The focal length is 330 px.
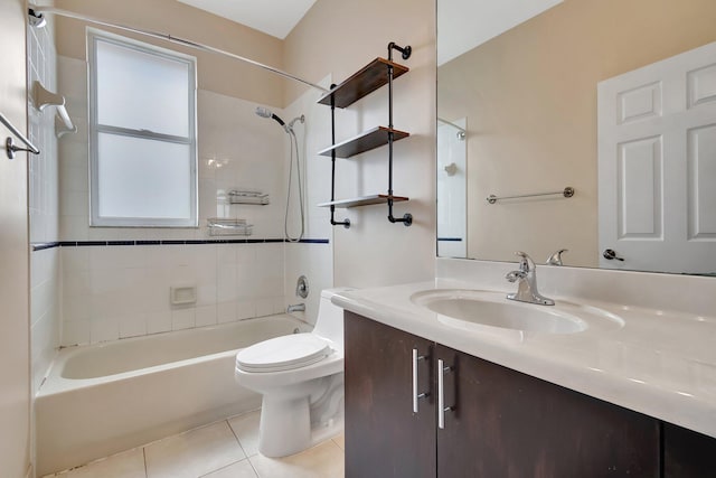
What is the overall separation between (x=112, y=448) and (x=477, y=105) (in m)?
2.23

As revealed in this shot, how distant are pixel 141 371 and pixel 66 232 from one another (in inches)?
38.8

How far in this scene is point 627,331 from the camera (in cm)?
66

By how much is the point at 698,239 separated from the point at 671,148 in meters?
0.24

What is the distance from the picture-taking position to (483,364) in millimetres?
647

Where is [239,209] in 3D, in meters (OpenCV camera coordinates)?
(-0.91, -0.22, 2.50)

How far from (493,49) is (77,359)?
2.61 meters

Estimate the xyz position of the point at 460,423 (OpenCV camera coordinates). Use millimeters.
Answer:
(219, 395, 697)

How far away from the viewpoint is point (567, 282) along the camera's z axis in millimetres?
1013

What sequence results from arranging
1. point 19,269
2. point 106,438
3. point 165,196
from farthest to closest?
1. point 165,196
2. point 106,438
3. point 19,269

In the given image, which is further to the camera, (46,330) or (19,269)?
(46,330)

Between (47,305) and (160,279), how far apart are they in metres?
0.63

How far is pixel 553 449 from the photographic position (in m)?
0.55

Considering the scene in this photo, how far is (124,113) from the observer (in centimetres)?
215

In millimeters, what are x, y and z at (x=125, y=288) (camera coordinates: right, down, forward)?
(-1483, 314, 2080)

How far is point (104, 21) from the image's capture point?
161cm

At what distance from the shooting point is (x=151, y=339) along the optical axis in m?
2.11

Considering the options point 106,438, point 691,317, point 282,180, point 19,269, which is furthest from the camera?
point 282,180

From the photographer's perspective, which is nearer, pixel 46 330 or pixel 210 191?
pixel 46 330

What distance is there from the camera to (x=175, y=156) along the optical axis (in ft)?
7.57

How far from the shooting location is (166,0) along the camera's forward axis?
7.21ft

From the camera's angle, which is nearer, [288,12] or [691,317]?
[691,317]

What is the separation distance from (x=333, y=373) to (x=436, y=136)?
1.22m
